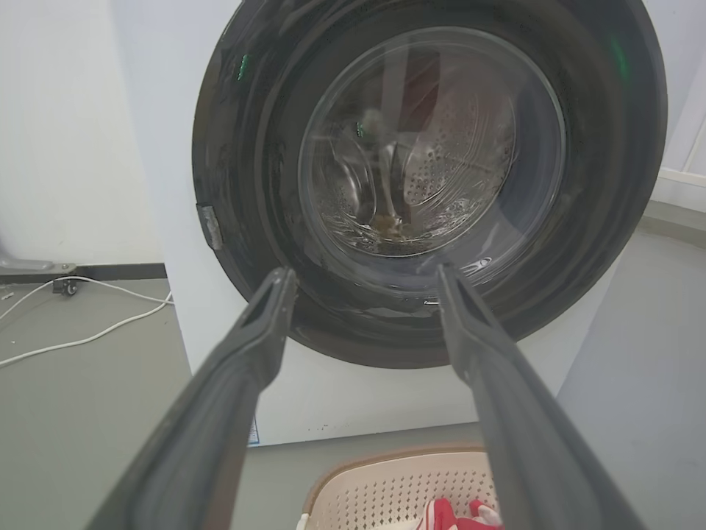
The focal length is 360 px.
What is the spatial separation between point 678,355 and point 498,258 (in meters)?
0.742

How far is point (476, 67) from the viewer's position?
0.362 m

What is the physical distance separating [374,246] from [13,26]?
3.053ft

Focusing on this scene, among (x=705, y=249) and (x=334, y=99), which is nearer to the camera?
(x=334, y=99)

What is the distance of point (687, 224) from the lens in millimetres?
1342

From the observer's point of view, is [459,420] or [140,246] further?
[140,246]

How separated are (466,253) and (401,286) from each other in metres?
0.103

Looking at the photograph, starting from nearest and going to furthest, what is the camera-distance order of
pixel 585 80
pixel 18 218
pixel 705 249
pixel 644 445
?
pixel 585 80
pixel 644 445
pixel 18 218
pixel 705 249

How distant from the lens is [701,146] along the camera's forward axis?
49.80 inches

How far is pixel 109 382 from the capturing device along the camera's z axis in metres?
0.795

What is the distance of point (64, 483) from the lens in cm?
60.8

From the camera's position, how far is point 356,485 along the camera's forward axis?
1.596 feet

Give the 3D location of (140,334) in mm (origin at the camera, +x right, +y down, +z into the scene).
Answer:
(-526, 173, 928)

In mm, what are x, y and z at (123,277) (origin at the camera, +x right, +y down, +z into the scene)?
(-695, 36, 1129)

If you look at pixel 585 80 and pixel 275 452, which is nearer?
pixel 585 80

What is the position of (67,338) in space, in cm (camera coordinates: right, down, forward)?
(-69.9, 17.9, 91.0)

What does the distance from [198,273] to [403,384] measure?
0.353 metres

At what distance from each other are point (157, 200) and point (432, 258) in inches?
13.48

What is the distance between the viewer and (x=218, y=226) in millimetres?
380

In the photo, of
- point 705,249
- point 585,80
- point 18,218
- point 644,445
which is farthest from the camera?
point 705,249

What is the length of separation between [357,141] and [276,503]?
56.0 cm

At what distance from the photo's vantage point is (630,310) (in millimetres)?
986

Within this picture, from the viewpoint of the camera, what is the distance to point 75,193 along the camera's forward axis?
972 millimetres
